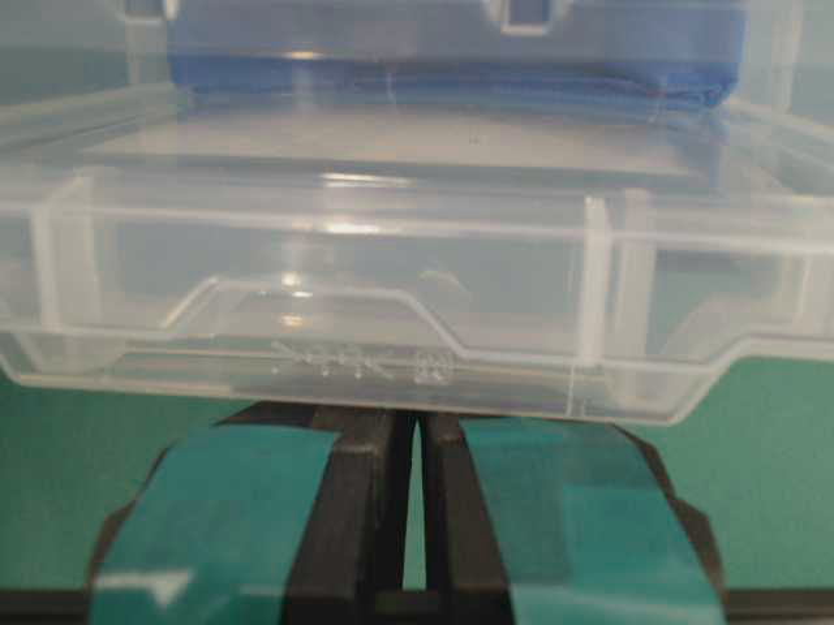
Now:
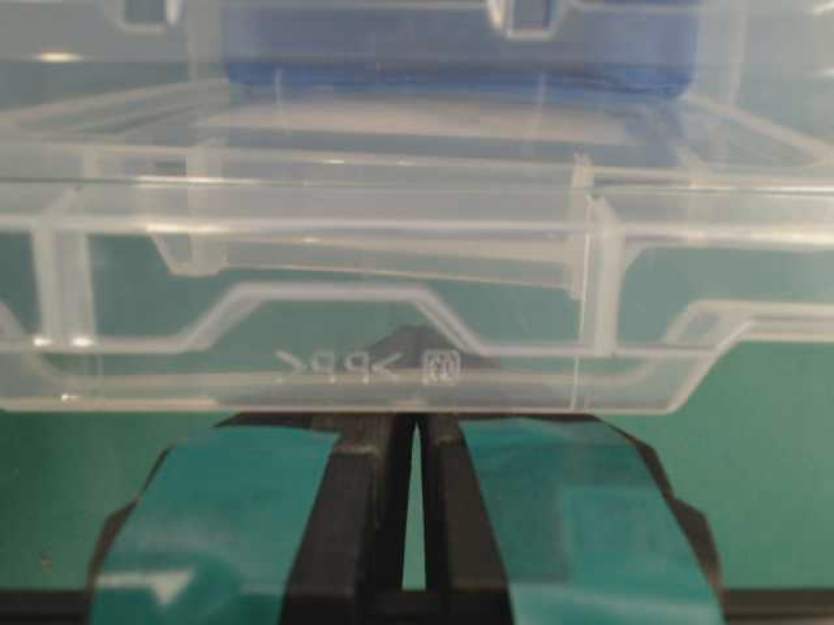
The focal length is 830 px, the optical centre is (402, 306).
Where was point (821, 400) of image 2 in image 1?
out of view
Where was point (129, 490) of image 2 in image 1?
[77, 557]
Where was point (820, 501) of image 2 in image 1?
out of view
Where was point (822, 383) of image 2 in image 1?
out of view
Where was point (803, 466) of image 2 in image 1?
out of view
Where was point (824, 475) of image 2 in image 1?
out of view
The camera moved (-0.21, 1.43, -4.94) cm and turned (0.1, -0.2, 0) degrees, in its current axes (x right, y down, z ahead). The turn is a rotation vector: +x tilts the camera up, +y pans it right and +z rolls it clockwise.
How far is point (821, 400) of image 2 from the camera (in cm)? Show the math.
Match in image 1: out of view, so can't triangulate
Depth by eye ≈ 31.5 cm
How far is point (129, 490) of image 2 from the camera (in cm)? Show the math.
Match in image 1: (77, 557)
Lens distortion: small
Without the rotation = (77, 557) rotated by (-0.1, 0.2, 0) degrees = (80, 558)
Parallax in y = 558 − 490 = 68 px
Pixels from centre = 558 − 306 = 252 px
Depth = (focal length × move down − pixels from centre × move ahead) / parallax = (830 × 1.43 − 252 × (-4.94)) / 68 = (1186.9 − (-1244.88)) / 68 = 2431.78 / 68 = 35.8 cm
